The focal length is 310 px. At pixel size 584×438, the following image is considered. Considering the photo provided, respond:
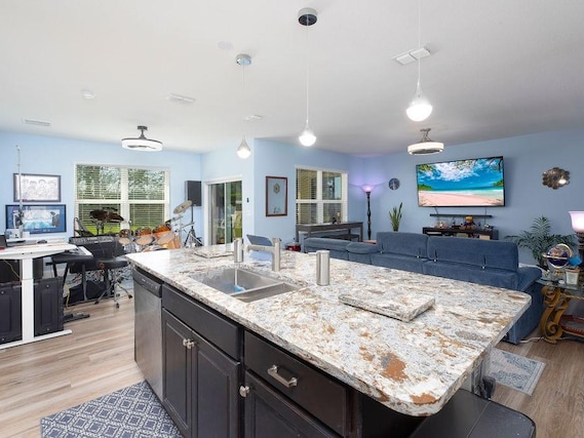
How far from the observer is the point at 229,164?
6.26 meters

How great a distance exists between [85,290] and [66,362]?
1867 mm

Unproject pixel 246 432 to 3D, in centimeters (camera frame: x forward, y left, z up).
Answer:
(121, 18, -84)

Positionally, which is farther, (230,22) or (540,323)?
(540,323)

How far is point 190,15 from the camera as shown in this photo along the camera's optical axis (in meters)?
2.01

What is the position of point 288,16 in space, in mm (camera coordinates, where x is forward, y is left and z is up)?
(2003, 18, 1321)

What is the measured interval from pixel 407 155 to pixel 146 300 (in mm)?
6539

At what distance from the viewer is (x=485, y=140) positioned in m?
5.86

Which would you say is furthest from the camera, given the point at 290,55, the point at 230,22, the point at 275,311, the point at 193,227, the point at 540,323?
the point at 193,227

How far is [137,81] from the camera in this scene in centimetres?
306

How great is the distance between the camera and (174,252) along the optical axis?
2638mm

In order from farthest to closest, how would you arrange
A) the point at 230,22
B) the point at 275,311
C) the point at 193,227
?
the point at 193,227, the point at 230,22, the point at 275,311

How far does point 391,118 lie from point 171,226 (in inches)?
200

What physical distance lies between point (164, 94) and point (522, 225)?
20.6 feet

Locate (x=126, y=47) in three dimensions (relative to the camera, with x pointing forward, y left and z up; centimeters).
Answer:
(242, 128, 133)

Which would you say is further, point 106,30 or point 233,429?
point 106,30

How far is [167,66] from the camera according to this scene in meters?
2.73

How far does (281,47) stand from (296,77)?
557mm

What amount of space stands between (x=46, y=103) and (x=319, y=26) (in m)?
3.49

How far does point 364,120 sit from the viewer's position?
4396 mm

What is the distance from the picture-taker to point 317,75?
288cm

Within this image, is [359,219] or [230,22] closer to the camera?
[230,22]

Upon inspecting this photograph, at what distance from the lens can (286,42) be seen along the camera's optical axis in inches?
91.1
